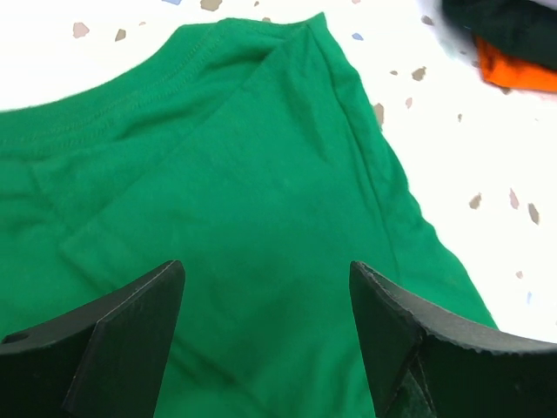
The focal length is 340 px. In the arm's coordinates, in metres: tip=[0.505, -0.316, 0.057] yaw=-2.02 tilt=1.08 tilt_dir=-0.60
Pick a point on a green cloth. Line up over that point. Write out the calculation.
Green cloth: at (235, 157)
Spot straight below the gripper: (247, 271)
Offset right in the picture ≈ -0.009 m
Offset up in the picture ≈ 0.065 m
Picture right, in the arm's axes = (cos(yaw), sin(yaw)) = (cos(-2.02), sin(-2.02)) = (-0.434, -0.901)
Picture up, in the arm's axes = (-sin(yaw), cos(yaw)) = (0.901, -0.434)
Move = offset right · picture right + offset up · picture up = -0.009 · (-0.434, -0.901) + 0.065 · (0.901, -0.434) = (0.062, -0.020) m
Goal = tip + move = (0.505, -0.316) + (0.062, -0.020) = (0.567, -0.336) m
Distance to move = √(0.062² + (-0.020)²) = 0.065 m
Lined up already (within 0.02 m)? 0.065 ≥ 0.02, so no
